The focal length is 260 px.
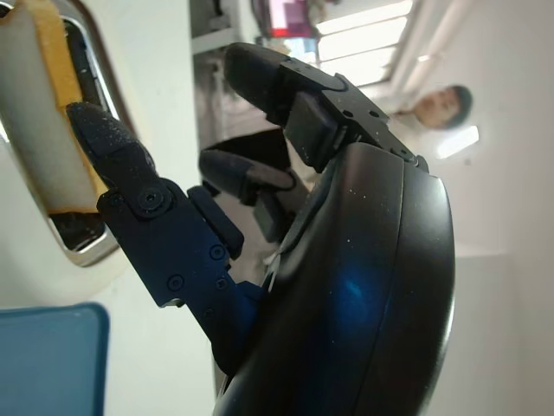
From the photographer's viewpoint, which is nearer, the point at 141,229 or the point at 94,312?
the point at 141,229

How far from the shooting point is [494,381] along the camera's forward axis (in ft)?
7.828

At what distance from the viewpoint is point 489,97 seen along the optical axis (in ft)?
8.458

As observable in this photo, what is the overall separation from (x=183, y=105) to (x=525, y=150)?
10.275 ft

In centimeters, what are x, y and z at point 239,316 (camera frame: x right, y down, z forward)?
(-0.7, 2.8, 6.5)

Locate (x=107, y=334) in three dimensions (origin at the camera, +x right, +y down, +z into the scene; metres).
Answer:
(-0.199, 0.164, 0.321)

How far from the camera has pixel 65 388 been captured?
0.267 m

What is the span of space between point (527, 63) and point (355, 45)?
1.912m

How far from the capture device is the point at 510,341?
240.3 centimetres

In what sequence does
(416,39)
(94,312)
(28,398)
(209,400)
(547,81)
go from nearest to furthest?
(28,398) < (94,312) < (209,400) < (547,81) < (416,39)

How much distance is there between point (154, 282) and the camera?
67 mm

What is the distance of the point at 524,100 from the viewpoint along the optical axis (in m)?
2.330

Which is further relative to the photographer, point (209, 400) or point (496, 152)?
point (496, 152)

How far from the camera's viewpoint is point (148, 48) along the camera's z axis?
1.564ft

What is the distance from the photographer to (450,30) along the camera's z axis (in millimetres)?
2848

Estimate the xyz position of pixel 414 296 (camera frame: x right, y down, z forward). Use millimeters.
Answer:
(31, 20, 56)

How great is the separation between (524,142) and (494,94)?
0.557 meters

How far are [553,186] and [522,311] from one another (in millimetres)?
1181

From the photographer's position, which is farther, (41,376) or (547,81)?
(547,81)

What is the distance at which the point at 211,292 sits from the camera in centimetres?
6.7

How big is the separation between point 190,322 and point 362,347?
0.528 meters

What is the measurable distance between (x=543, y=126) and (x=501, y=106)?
16.09 inches

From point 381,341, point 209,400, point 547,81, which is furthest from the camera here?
point 547,81
